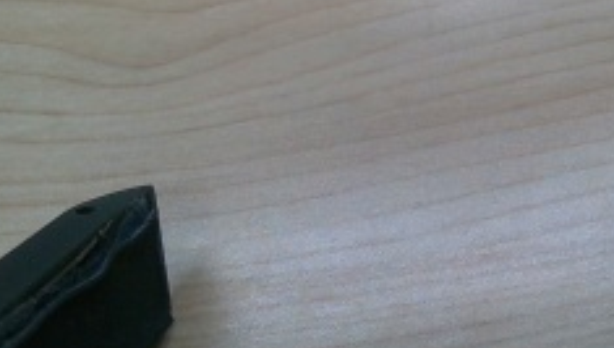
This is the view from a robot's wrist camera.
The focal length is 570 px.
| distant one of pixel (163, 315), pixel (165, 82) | pixel (165, 82) |
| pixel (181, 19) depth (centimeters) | 13.0 |
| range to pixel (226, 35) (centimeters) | 12.7 |
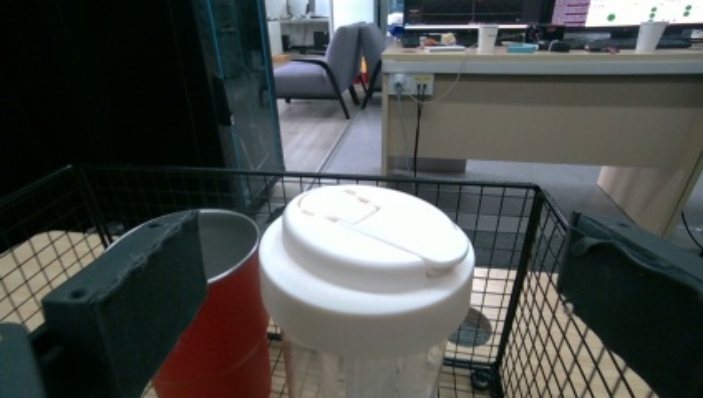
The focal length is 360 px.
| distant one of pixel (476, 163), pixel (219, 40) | pixel (476, 163) |
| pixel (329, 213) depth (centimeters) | 14.1 |
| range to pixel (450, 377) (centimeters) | 27.8 |
